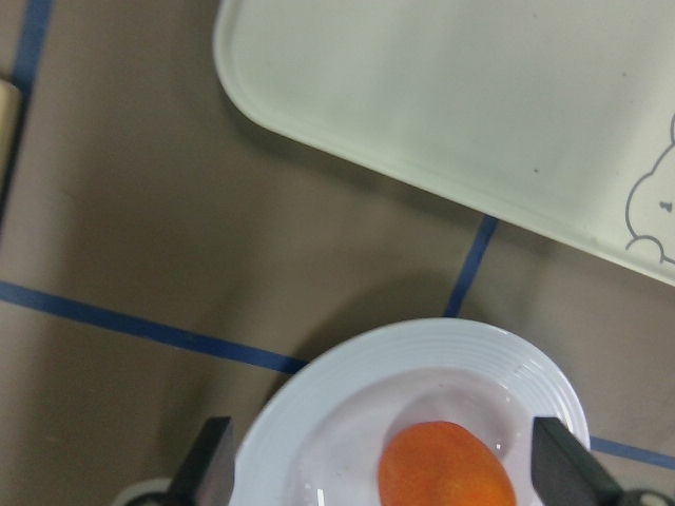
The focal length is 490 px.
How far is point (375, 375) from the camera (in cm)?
25.4
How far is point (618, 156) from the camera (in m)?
0.288
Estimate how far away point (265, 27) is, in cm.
22.7
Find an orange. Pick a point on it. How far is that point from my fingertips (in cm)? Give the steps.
Where the fingertips would meet: pixel (378, 430), depth: about 16.0 cm
Orange: pixel (435, 464), depth: about 25.3 cm
Ahead = object depth - fingertip depth = 25.3 - 16.0 = 9.3 cm
Right of the fingertips: about 3.7 cm
Down from the fingertips: about 5.1 cm
Straight-line distance = sqrt(ahead^2 + right^2 + down^2) = sqrt(9.3^2 + 3.7^2 + 5.1^2) = 11.2 cm
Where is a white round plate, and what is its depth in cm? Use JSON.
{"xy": [310, 452], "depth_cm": 27.2}
